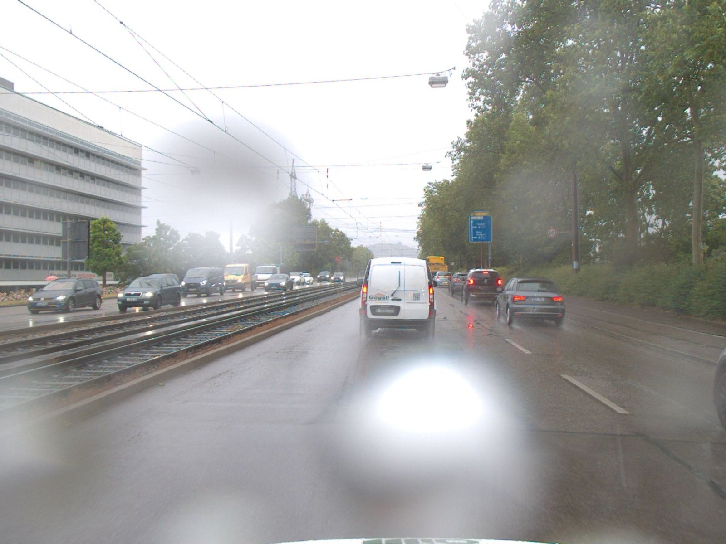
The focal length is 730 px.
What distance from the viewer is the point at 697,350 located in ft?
49.3

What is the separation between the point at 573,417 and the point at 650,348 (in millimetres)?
9009

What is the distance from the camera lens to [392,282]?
15.9 meters

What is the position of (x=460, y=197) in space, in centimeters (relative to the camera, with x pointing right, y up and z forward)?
(785, 570, 5854)

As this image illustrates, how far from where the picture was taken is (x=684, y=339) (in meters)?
17.3

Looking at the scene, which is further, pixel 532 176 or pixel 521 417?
pixel 532 176

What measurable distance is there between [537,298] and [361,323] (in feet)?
23.7

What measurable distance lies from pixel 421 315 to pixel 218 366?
5.62 m

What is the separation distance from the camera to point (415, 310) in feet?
52.1

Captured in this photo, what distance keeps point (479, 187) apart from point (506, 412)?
5134 cm

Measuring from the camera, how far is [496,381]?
10.3m

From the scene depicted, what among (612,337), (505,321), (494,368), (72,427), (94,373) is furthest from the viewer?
(505,321)

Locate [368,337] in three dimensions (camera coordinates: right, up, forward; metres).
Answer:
(0.12, -1.34, 15.79)

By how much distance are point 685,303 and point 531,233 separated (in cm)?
3403

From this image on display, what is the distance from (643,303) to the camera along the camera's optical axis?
29514 mm

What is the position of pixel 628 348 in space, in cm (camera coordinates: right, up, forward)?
(592, -162, 1618)

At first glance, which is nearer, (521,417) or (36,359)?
(521,417)

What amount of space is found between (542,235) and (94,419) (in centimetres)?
4592

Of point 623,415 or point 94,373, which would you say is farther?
point 94,373

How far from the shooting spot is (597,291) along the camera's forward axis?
35.5m

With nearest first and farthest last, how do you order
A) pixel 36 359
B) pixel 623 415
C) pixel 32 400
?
pixel 623 415 → pixel 32 400 → pixel 36 359

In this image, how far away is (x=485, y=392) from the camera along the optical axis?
9405 millimetres

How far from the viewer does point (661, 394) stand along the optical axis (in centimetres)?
958
